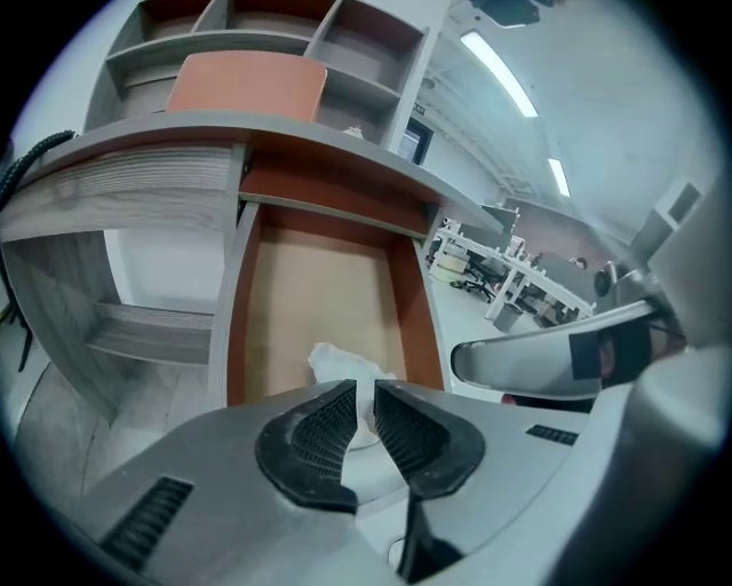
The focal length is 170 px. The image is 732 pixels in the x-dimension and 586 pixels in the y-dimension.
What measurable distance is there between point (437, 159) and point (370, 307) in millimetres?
4070

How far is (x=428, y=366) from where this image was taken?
165 mm

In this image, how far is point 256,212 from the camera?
12.5cm

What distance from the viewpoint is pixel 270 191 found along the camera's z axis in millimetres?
123

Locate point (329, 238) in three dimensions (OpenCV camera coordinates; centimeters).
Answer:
(-4.7, -7.1, 22.0)

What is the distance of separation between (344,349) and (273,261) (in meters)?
0.122

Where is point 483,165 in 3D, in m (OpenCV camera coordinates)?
(2.707, -2.912, 2.938)

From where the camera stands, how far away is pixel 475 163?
2997 mm

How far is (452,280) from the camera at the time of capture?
8.819 ft

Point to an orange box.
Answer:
(246, 87)

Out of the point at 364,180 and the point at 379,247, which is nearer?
the point at 364,180

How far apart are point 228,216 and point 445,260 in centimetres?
284.9

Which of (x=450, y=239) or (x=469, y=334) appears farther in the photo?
(x=450, y=239)

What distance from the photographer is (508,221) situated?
1616 millimetres

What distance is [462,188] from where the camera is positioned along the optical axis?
331.4cm

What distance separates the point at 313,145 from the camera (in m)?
0.093

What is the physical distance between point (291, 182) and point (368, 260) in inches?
5.39

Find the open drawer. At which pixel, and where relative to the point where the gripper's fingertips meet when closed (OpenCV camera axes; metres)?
(307,286), offset (-0.071, -0.059, 0.070)

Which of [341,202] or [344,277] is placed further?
[344,277]
